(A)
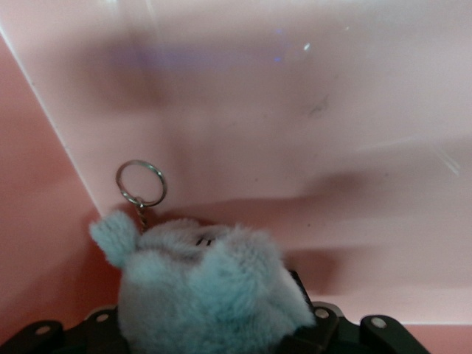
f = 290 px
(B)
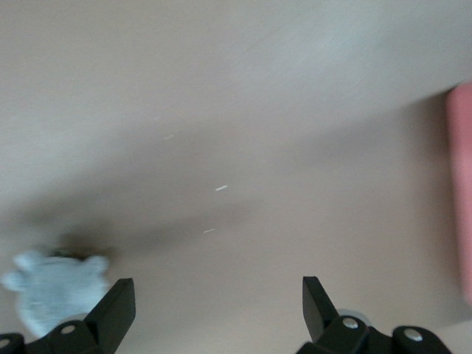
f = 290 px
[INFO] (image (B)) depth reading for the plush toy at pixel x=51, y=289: 333mm
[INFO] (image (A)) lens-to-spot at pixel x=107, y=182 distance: 136mm
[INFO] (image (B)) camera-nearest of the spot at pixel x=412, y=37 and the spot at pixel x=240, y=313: the spot at pixel x=412, y=37
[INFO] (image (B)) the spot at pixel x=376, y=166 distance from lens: 344mm
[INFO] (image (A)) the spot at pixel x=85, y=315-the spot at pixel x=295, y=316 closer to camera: the spot at pixel x=295, y=316
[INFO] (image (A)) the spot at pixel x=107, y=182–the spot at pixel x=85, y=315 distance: 64mm
